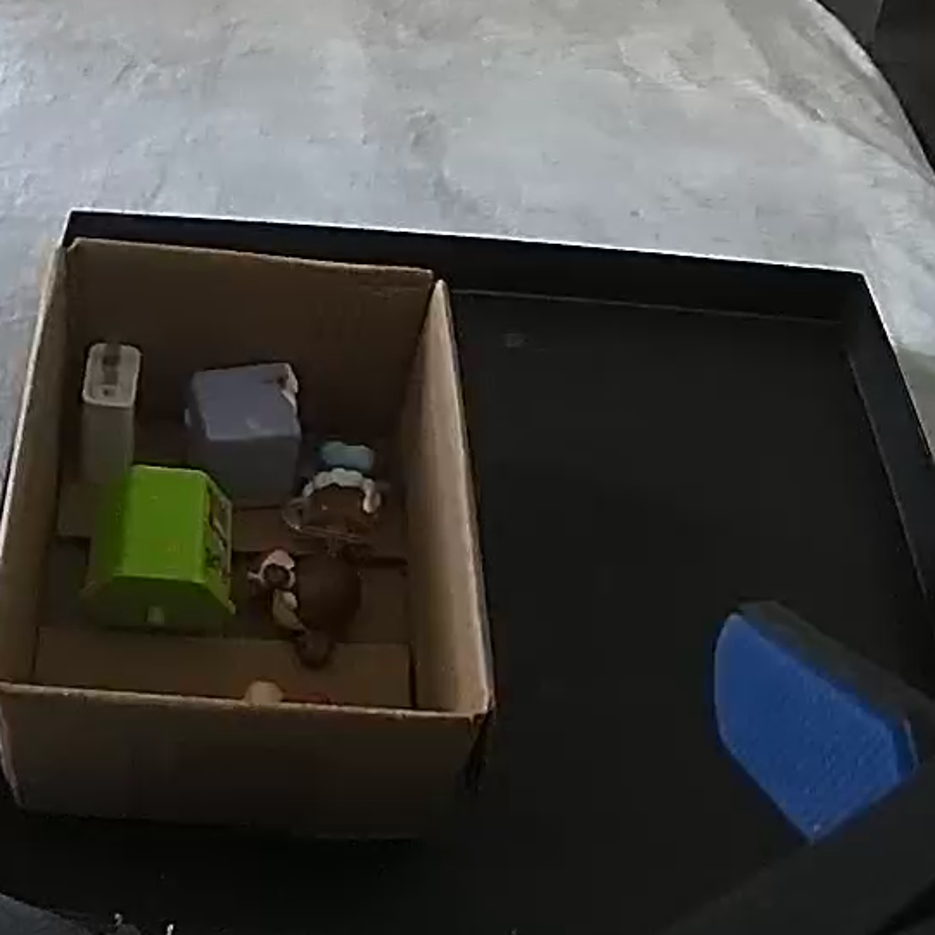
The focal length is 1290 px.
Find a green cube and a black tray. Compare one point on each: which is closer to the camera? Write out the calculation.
Green cube: pixel (158, 562), depth ≈ 41.0 cm
Black tray: pixel (685, 438), depth ≈ 54.1 cm
Depths: 41.0 < 54.1
Closer: green cube
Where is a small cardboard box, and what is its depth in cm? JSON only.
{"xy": [90, 719], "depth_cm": 33.3}
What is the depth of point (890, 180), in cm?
70.6
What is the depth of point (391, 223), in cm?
65.2
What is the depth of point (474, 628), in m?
0.362
